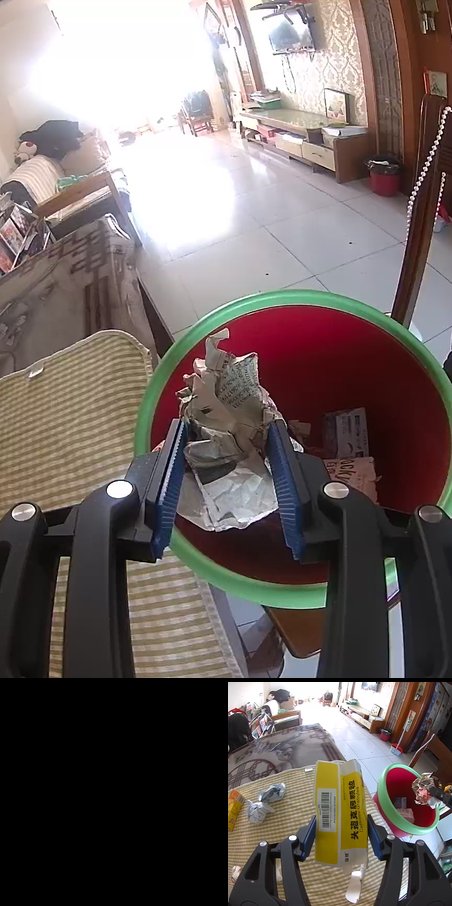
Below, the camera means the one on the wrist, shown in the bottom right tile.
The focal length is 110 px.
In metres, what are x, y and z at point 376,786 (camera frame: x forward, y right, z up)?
(1.295, 0.466, 0.087)

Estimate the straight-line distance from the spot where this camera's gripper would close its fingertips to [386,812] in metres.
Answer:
0.155

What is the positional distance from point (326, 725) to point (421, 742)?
2379mm

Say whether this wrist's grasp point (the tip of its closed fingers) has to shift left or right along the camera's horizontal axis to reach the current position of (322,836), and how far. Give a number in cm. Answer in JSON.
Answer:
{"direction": "left", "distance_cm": 2.0}

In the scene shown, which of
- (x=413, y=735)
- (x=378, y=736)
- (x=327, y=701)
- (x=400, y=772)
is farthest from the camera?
(x=327, y=701)

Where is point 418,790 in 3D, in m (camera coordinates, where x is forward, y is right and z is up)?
(0.196, 0.179, 0.006)

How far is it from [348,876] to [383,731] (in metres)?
2.424

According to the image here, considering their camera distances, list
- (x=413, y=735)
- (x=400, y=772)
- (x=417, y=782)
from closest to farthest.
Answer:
(x=417, y=782) → (x=400, y=772) → (x=413, y=735)

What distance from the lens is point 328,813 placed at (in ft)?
0.336

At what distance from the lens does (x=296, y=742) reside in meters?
0.420

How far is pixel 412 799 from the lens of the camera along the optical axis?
1.214 feet

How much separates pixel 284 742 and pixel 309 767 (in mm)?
253

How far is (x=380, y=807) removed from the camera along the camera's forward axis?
26.6 centimetres

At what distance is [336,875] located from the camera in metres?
0.183

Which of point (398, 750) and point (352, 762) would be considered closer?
point (352, 762)

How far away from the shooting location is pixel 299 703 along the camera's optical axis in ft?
10.617

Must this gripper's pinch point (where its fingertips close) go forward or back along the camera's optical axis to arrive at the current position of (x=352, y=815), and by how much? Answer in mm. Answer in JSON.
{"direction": "back", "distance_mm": 29}

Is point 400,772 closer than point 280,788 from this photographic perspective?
No

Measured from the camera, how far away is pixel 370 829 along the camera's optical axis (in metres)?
0.095

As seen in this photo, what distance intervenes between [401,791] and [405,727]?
1.805 metres

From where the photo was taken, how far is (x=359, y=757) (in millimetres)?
1581

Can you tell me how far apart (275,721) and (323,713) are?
2.045 metres

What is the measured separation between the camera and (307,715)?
8.475 feet

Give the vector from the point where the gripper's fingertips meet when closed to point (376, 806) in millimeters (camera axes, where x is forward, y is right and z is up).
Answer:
(159, 101, -8)

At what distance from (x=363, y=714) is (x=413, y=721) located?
128.2 centimetres

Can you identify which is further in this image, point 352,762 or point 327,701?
point 327,701

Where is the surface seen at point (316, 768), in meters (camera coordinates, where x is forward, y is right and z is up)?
(0.114, -0.026, 0.028)
